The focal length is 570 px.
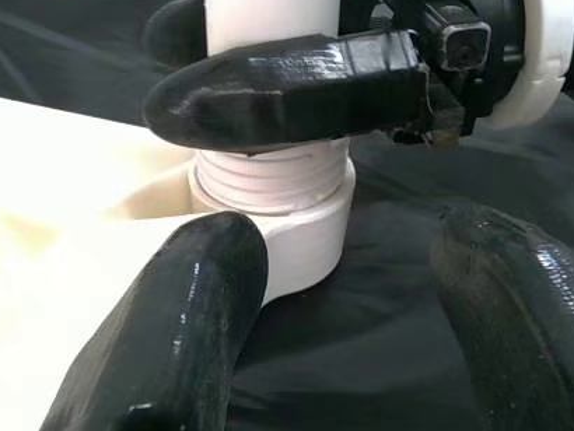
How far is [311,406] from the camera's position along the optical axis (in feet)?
0.567

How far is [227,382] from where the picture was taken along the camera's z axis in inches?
3.08

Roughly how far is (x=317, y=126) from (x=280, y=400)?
0.085 metres

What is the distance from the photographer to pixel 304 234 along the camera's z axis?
0.601ft

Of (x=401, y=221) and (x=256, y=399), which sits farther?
(x=401, y=221)

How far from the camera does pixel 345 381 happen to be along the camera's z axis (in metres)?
0.179

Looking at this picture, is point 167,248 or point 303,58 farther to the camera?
point 303,58

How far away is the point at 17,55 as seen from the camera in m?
0.341

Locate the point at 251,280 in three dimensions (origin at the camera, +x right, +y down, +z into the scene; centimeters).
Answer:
(-0.6, 1.1, 9.5)

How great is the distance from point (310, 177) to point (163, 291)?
107 millimetres

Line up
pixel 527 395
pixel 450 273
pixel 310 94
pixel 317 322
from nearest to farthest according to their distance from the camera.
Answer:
pixel 527 395 → pixel 450 273 → pixel 310 94 → pixel 317 322

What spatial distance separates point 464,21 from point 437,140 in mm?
33

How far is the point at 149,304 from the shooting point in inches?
2.65

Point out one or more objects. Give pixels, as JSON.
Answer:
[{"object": "corner socket", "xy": [272, 227]}]

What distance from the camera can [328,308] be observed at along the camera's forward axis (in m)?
0.201

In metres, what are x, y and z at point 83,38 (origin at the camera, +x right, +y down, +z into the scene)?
(-0.130, -0.113, 0.362)

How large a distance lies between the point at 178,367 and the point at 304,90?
0.300 feet

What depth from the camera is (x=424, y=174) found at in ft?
0.873
